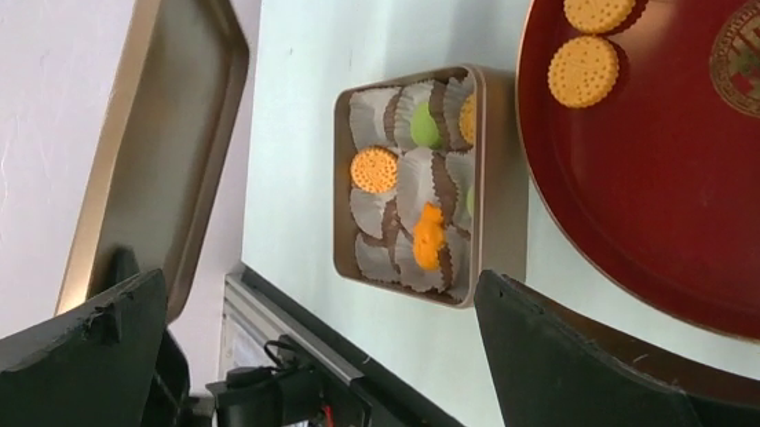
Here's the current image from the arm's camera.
Input: Dragging the dark-red plate @ (647, 174) to the left in the image: toward the centre or away from the centre?
Output: Toward the centre
Input: From the camera's view, which way, right or left, would the lid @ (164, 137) need to slide to meet the gripper?
Output: Right
Input: Which direction in the picture, left or right, would the lid travel if it were pushed directly away from the gripper?
Output: Left
